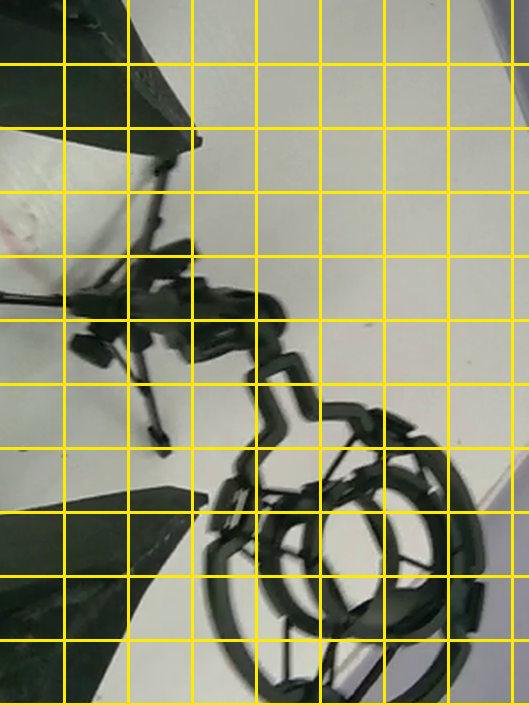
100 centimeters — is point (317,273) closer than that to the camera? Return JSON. {"result": true}
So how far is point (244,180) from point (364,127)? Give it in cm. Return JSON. {"result_cm": 10.3}
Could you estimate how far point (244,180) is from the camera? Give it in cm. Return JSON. {"result_cm": 43.6}
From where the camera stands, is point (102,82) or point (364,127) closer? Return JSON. {"result": "point (102,82)"}
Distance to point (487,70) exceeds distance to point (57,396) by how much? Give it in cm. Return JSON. {"result_cm": 14.3}
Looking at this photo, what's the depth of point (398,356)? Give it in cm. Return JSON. {"result_cm": 52.1}
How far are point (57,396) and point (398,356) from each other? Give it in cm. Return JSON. {"result_cm": 25.2}
